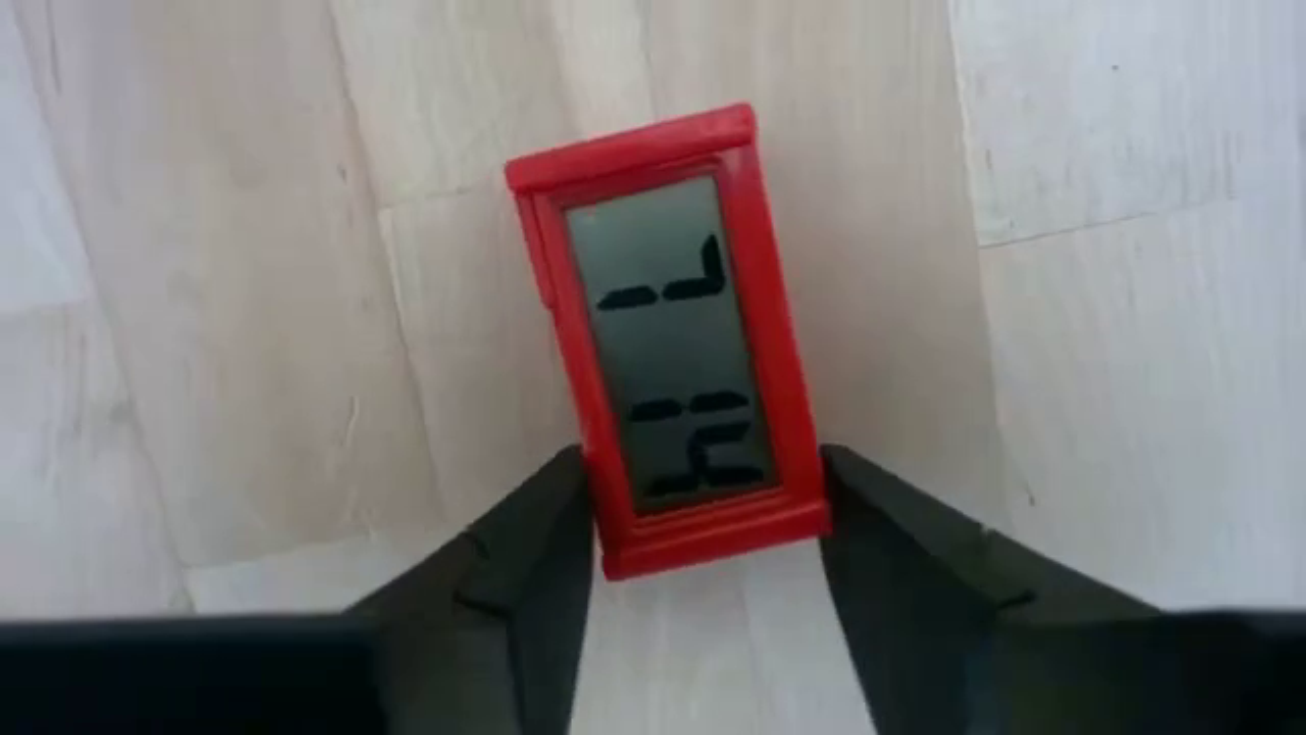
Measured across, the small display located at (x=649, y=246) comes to 21 millimetres.
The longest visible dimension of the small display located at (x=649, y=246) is 45 millimetres.
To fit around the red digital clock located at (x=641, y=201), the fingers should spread 32 millimetres.
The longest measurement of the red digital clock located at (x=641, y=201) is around 60 millimetres.
